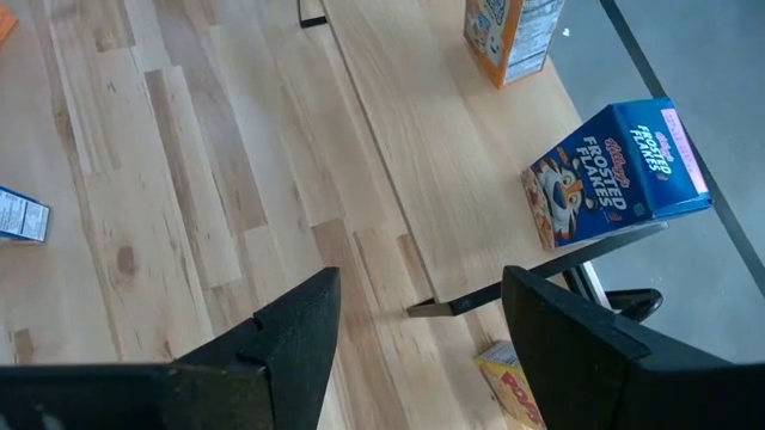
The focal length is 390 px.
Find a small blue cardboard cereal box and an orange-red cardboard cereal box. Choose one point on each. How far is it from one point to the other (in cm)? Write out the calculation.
Small blue cardboard cereal box: at (614, 180), depth ≈ 24.0 cm
Orange-red cardboard cereal box: at (508, 25), depth ≈ 29.4 cm
Offset in the image plane ≈ 13.3 cm
Depth offset = 29.4 - 24.0 = 5.4 cm
Straight-line distance = √(offset in the image plane² + depth offset²) = √(13.3² + 5.4²) = 14.4 cm
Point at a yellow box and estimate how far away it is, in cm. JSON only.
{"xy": [497, 362], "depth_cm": 38.6}
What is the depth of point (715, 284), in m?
1.489
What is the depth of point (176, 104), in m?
0.468
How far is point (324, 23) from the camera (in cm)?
52.7
